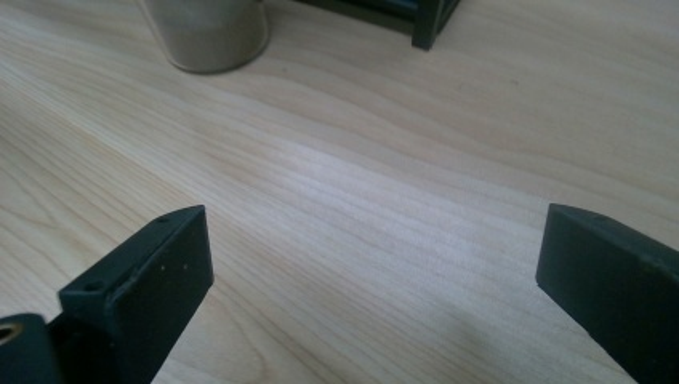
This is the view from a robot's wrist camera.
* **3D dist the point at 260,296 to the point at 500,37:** 21.4 centimeters
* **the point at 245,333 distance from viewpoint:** 12.9 centimeters
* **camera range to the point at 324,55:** 21.5 centimeters
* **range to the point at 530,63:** 21.0 centimeters
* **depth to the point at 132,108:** 19.1 centimeters
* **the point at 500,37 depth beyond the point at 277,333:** 9.4 centimeters
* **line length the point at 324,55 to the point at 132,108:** 11.4 centimeters
